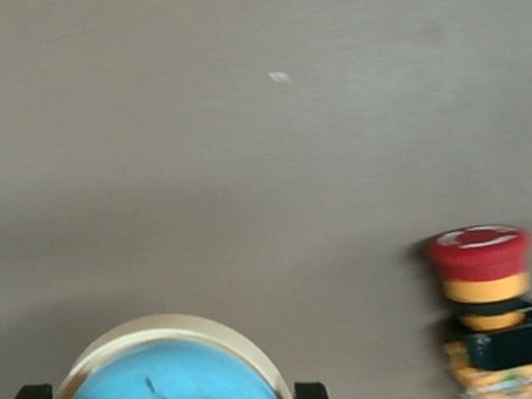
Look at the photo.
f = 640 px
Question: What's the depth of the red-capped button in this frame?
Answer: 0.253 m

Question: What's the grasp width for the red-capped button?
Answer: 0.038 m

